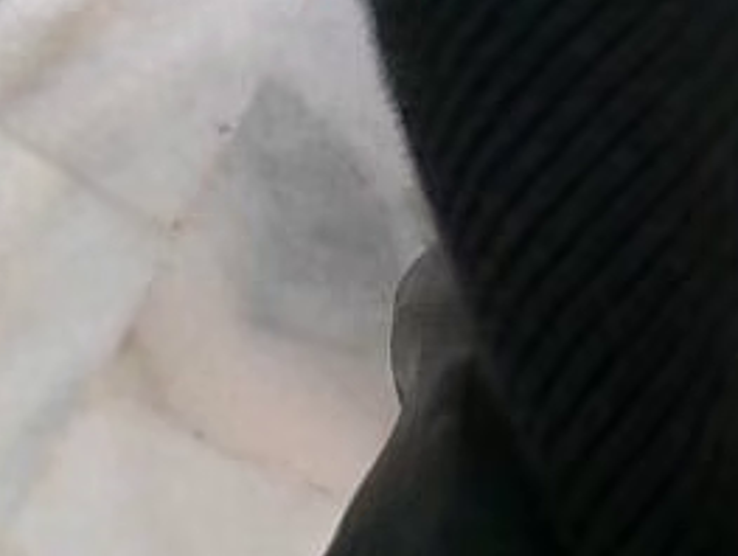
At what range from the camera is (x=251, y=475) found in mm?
819

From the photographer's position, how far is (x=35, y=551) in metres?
0.86

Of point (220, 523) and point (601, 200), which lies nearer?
point (601, 200)

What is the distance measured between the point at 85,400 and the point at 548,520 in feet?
2.67

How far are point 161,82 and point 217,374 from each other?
0.21 meters

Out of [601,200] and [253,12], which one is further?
[253,12]

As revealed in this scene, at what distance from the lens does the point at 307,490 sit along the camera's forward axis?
0.81m

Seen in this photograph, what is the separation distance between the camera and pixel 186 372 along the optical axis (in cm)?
82.4

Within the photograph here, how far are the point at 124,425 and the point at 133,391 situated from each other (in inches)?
0.98

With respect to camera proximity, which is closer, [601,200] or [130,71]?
[601,200]

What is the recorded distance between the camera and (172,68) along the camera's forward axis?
2.674 ft

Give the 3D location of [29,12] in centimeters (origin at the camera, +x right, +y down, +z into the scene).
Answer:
(-23.8, -18.9, 83.5)

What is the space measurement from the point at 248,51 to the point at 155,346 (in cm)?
21.7

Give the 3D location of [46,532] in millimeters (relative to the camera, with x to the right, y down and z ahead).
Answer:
(-228, 181, 857)

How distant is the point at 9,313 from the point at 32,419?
3.06 inches

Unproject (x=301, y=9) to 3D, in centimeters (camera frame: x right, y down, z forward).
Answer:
(-4.5, -18.6, 79.4)

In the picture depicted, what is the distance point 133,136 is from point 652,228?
0.79 m

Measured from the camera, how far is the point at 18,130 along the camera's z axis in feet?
2.76

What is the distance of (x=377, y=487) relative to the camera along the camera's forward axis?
0.07 metres

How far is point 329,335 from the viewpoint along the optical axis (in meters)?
0.80

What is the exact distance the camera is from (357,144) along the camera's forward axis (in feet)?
2.59
